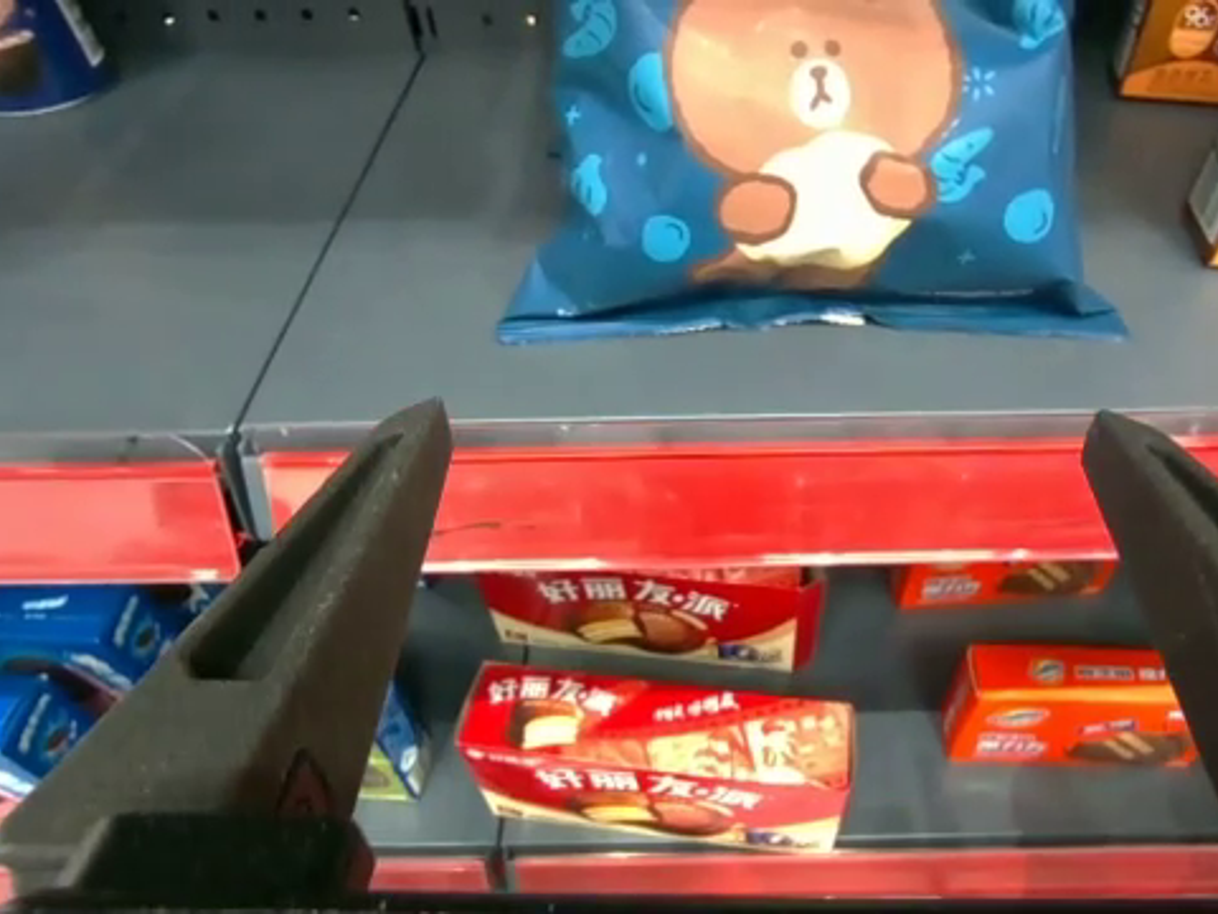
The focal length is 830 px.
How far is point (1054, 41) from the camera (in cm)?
21.9
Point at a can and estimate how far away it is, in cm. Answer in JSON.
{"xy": [21, 54], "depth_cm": 35.8}
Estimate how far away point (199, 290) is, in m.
0.29
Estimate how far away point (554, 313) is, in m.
0.26
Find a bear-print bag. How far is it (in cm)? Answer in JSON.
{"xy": [823, 140], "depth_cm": 21.7}
